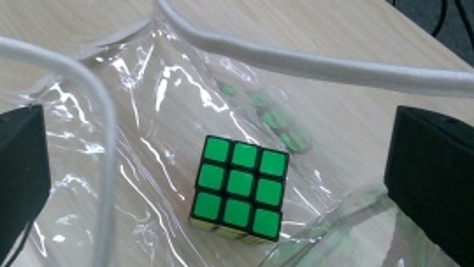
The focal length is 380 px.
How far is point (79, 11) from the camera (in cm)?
36.5
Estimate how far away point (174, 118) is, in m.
0.323
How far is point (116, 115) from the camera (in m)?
0.322
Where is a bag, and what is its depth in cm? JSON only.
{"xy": [144, 81], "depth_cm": 33.6}
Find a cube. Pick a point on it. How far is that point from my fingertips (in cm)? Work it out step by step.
Where the fingertips would meet: at (212, 116), depth ≈ 11.2 cm
Cube: at (241, 180), depth ≈ 24.4 cm
Forward = object depth - fingertip depth = 24.4 - 11.2 = 13.2 cm
Right of the fingertips ≈ 2.9 cm
Down from the fingertips ≈ 4.8 cm
Straight-line distance = √(forward² + right² + down²) = √(13.2² + 2.9² + 4.8²) = 14.3 cm
